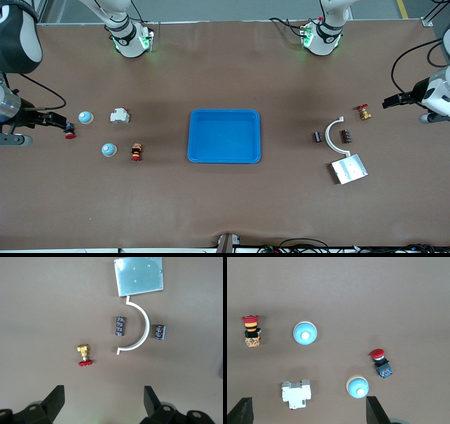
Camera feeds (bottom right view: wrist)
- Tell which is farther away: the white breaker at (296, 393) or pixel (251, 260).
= white breaker at (296, 393)
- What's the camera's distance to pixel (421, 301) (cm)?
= 56.4
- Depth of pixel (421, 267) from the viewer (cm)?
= 54.0
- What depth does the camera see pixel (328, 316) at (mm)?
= 525
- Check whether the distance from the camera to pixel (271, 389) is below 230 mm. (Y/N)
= N
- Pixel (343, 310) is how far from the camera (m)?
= 0.529
